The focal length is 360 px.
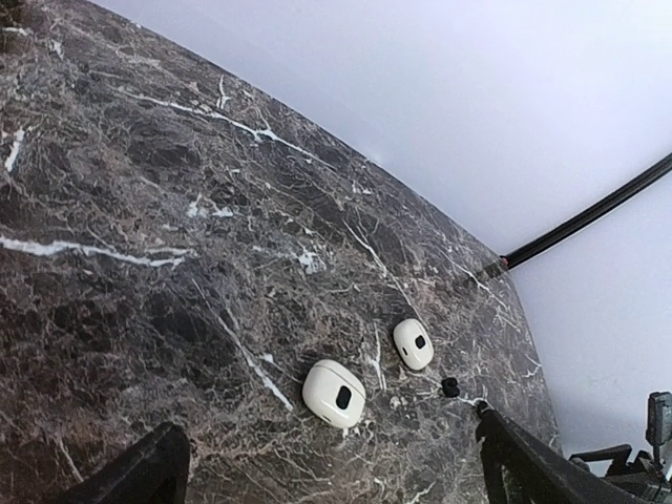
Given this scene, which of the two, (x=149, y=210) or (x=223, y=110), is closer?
(x=149, y=210)

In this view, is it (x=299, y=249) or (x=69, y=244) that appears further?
(x=299, y=249)

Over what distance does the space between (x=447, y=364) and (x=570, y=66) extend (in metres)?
0.53

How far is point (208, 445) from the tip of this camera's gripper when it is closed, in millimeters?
135

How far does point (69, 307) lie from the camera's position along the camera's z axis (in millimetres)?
169

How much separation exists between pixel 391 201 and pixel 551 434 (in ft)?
1.94

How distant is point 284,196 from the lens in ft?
1.18

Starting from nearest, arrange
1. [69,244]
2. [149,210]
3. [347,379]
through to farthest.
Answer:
[69,244] < [149,210] < [347,379]

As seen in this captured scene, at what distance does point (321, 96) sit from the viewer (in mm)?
496

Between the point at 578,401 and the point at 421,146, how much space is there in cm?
71.0

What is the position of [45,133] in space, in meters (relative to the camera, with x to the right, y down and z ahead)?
(-0.207, -0.088, 0.199)

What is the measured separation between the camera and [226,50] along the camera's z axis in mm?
413

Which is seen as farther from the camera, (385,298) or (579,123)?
(579,123)

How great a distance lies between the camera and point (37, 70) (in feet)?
0.69

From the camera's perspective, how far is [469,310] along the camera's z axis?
0.55m

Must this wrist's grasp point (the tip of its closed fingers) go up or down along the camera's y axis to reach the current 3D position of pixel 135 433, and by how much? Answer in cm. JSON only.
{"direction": "down", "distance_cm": 4.5}

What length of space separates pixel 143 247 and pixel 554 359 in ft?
3.06

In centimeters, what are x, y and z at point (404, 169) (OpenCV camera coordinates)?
(14.2, -15.5, 64.1)

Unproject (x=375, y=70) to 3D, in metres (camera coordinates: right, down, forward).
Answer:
(0.069, -0.261, 0.468)

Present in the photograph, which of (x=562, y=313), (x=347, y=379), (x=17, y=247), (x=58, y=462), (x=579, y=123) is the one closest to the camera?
(x=58, y=462)

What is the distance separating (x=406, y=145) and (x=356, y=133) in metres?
0.10

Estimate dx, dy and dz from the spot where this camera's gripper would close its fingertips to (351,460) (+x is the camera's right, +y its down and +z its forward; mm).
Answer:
(16, 108, 159)

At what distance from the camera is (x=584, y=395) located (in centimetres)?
67.3

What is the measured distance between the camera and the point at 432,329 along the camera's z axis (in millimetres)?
434

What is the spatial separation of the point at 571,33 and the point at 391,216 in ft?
1.42

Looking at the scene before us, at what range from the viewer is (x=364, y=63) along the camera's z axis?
0.46 metres

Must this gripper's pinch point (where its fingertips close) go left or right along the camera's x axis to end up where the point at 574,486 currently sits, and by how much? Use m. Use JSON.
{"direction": "right", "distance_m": 0.048}
